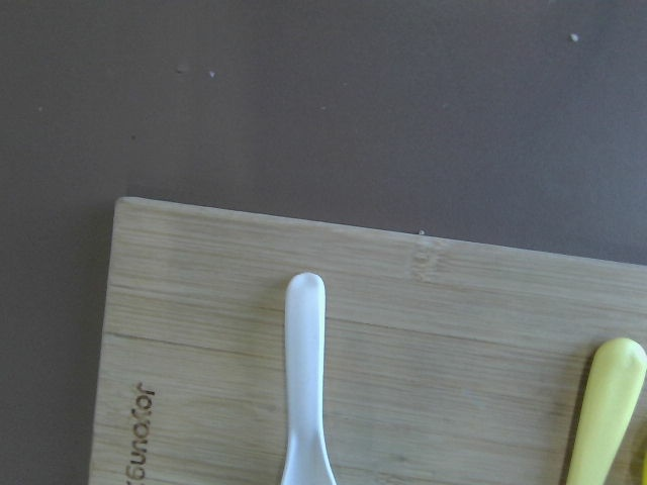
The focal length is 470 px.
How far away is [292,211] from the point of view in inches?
8.79

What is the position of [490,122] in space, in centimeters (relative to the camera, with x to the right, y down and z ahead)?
(7.6, -5.4, 21.4)

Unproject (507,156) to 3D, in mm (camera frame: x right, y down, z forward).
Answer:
(84, -39, 215)

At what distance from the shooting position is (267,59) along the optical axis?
22.0 cm

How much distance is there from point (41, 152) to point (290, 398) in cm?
17.1

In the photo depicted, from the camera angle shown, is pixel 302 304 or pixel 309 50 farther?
pixel 309 50

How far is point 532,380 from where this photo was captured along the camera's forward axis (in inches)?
8.04

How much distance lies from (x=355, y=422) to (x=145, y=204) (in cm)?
13.7

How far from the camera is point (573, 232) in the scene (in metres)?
0.215

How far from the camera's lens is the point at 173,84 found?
22.4 centimetres

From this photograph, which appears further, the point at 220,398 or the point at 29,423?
the point at 29,423

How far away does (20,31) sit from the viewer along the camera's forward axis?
0.747 ft

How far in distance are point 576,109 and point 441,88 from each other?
6.2cm

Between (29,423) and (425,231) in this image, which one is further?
(29,423)

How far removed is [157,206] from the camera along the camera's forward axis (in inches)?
8.34

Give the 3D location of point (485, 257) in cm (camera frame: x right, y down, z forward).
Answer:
(7.0, 0.7, 20.3)

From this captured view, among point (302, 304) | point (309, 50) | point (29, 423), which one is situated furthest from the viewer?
point (29, 423)

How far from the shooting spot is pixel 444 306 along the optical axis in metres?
0.205

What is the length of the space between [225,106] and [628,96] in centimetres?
18.4

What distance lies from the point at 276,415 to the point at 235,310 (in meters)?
0.051

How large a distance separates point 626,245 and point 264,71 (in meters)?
0.186

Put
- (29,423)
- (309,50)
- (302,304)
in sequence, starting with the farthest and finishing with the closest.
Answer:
(29,423)
(309,50)
(302,304)

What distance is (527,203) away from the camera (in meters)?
0.216
